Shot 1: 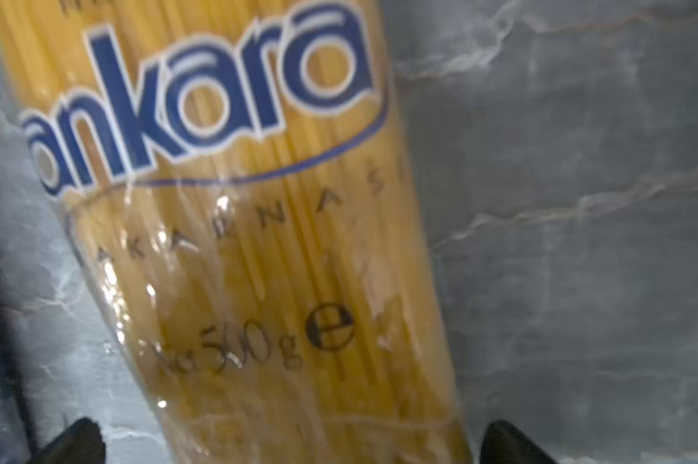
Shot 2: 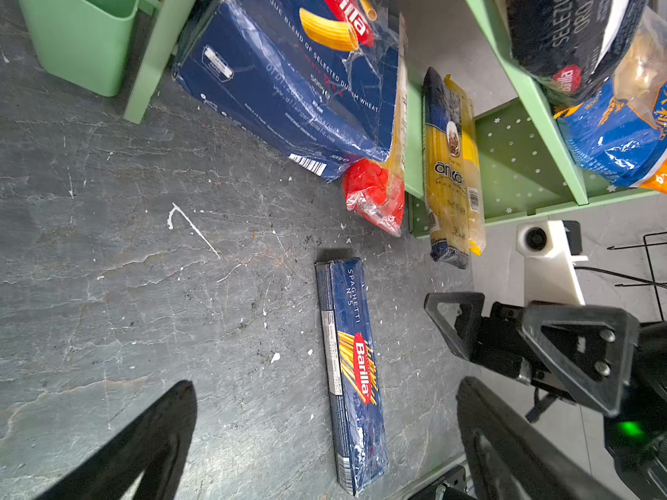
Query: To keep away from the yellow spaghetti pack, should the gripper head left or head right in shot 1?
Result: Right.
